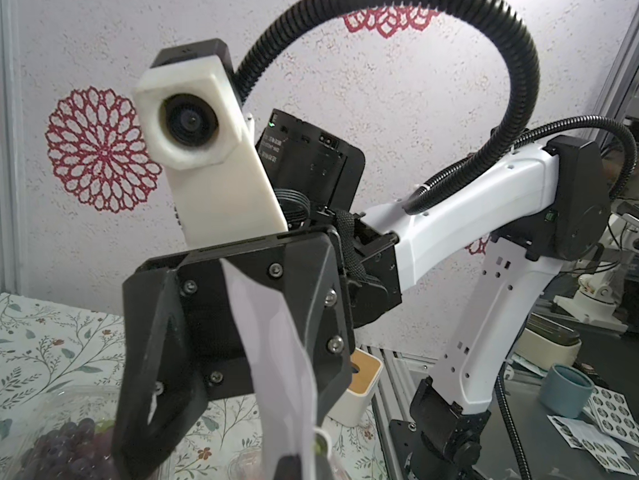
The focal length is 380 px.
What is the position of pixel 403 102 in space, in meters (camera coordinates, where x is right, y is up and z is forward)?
(0.145, 0.223, 0.674)

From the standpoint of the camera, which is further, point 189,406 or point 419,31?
point 419,31

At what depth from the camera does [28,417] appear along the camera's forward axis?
18.37 inches

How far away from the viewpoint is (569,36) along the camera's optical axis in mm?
653

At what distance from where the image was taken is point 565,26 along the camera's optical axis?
2.127 ft

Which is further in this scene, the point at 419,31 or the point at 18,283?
the point at 18,283

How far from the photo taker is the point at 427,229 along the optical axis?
0.279 m

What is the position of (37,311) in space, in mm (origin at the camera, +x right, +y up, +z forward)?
(-508, -121, 661)

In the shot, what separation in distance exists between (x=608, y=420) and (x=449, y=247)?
2.427 feet

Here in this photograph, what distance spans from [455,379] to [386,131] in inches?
16.53

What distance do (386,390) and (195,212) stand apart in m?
0.609

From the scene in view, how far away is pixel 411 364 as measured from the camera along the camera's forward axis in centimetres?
78.7

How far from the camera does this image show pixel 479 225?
309mm

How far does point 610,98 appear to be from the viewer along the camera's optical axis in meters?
0.665

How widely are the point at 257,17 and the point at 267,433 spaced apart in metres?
0.677

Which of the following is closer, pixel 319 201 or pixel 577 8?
pixel 319 201

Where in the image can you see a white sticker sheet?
[274,345]

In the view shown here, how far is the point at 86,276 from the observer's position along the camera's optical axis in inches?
29.28
